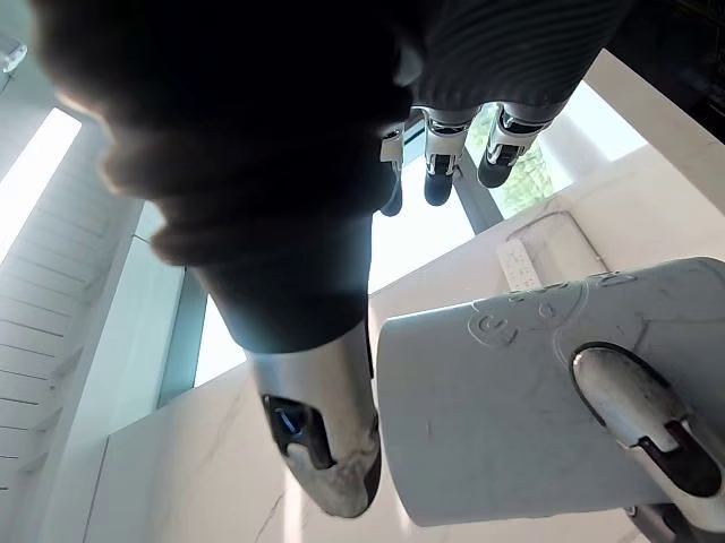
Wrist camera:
[request] Tell which is farther away: the cup at 532,407 or pixel 284,335.
[reply] The cup at 532,407.
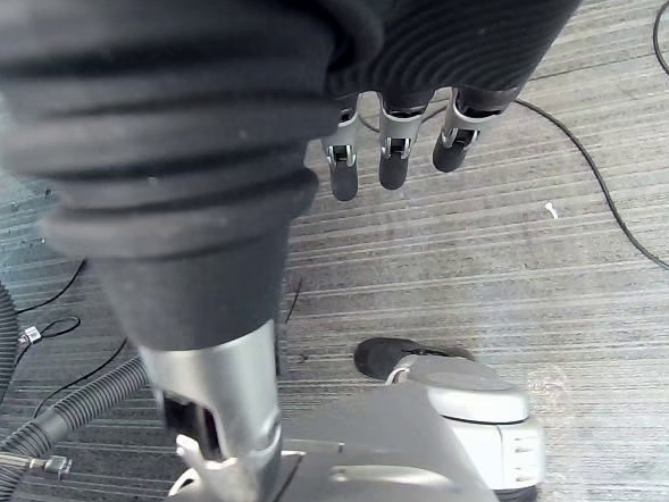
[request] Tell which is farther away: pixel 409,431 or pixel 344,381.
[reply] Pixel 344,381.
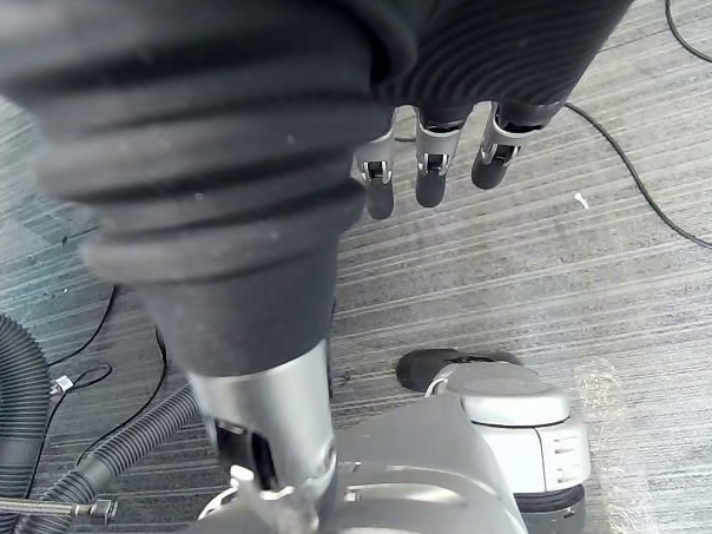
[request] Tell which is farther away: pixel 399,285 or pixel 358,428.
[reply] Pixel 399,285.
